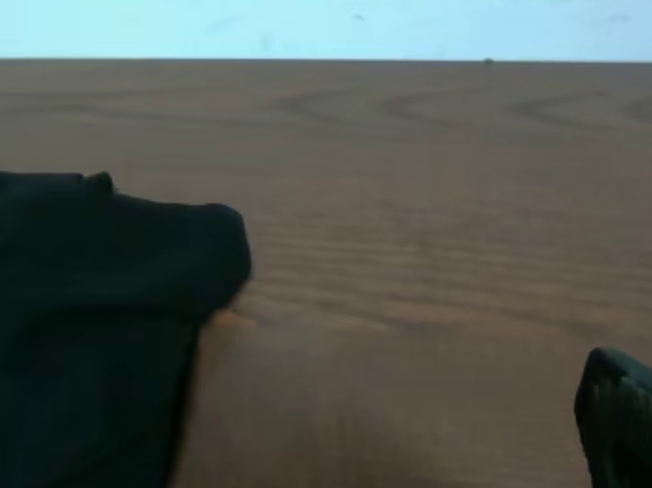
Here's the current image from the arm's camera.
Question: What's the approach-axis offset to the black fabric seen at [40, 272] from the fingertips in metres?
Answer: 0.167

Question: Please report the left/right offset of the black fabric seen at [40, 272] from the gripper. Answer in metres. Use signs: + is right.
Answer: -0.108

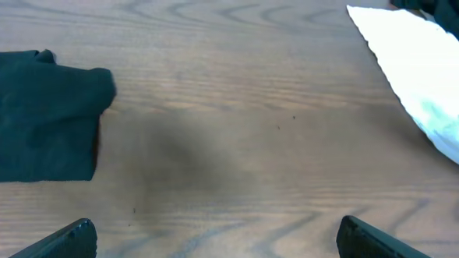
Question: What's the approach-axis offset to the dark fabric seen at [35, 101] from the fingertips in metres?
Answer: 0.243

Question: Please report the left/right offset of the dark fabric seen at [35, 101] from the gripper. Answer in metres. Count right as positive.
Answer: -0.228

